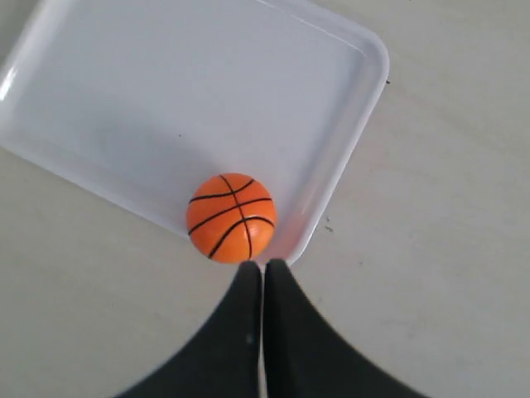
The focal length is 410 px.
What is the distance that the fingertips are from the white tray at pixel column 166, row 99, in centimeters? 23.2 centimeters
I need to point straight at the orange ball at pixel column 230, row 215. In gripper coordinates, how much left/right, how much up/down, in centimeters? 1.8 centimeters to the left, then 3.4 centimeters down
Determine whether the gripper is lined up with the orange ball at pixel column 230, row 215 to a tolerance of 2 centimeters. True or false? false
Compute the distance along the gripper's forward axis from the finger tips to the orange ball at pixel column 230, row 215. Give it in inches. 4.9 inches
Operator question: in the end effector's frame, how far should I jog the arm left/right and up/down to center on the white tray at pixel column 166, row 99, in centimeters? 7.2 centimeters to the left, then 2.0 centimeters up
